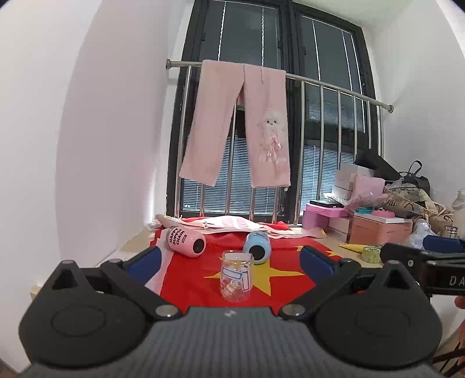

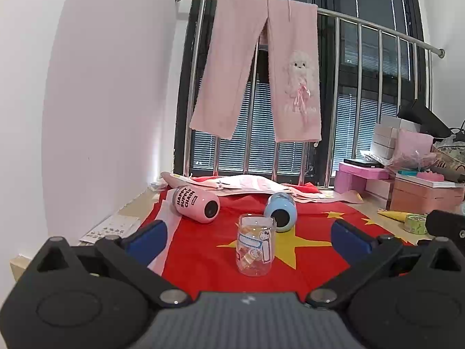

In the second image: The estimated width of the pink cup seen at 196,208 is 8.4 cm.
